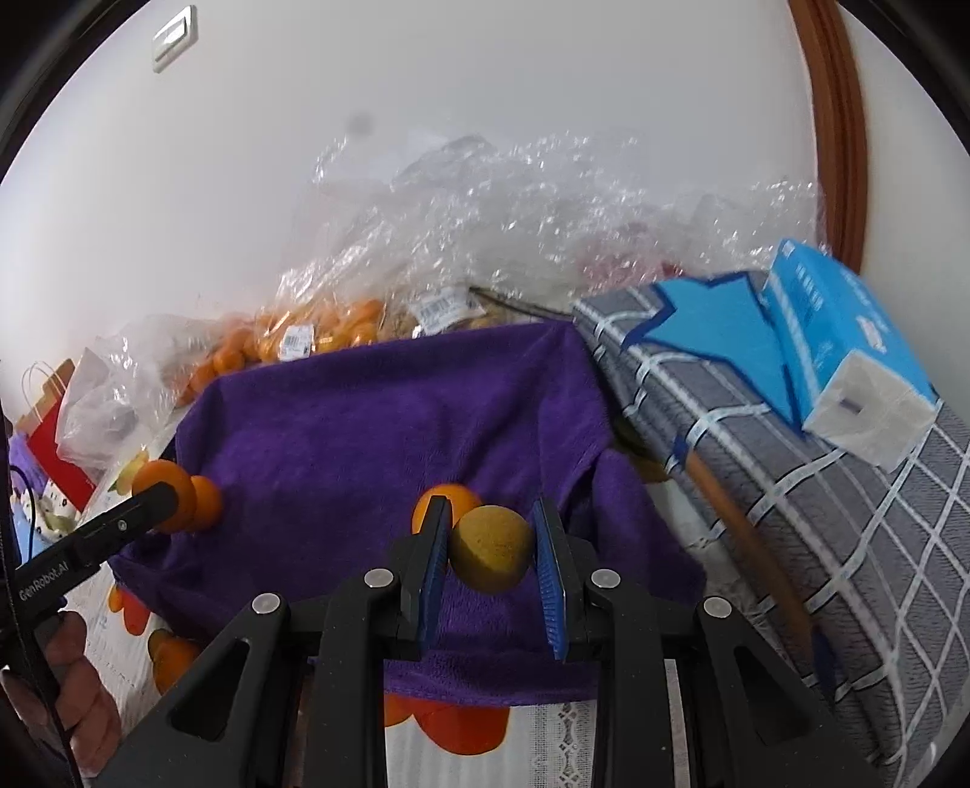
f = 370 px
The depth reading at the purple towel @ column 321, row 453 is 9.2 in.
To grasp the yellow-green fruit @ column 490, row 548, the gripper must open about 1.0 in.
